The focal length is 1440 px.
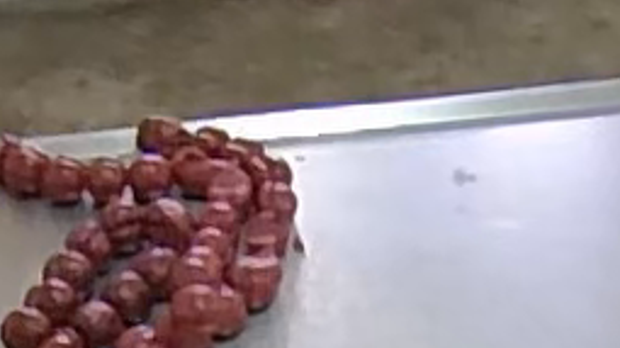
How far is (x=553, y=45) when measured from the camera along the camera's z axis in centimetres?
274.0

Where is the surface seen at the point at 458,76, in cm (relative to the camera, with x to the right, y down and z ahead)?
(26.8, -17.6, 264.8)

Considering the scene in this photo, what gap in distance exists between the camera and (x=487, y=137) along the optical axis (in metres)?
1.151

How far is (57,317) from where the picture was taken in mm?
935

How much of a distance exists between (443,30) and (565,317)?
179.7 centimetres

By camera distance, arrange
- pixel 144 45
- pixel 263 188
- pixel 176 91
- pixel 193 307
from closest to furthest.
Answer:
pixel 193 307
pixel 263 188
pixel 176 91
pixel 144 45

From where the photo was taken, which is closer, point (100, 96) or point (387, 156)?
point (387, 156)

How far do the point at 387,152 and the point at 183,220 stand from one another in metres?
0.196

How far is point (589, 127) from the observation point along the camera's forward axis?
1161mm

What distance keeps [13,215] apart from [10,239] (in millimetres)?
21

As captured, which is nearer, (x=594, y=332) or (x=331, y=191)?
(x=594, y=332)

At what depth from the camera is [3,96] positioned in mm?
2614

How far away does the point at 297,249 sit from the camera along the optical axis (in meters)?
1.037

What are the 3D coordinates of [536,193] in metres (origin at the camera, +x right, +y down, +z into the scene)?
(0.168, 0.015, 1.092)

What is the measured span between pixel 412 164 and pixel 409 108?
21.7cm

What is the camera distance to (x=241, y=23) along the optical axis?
8.994 feet

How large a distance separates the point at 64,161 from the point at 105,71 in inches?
62.25

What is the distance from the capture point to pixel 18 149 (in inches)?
42.92

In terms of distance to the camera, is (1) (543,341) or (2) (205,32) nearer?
(1) (543,341)

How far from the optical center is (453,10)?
2.751 m

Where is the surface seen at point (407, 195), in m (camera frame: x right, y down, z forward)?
(0.073, 0.017, 1.091)

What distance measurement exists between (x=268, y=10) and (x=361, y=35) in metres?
0.190

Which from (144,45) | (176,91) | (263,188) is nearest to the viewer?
(263,188)
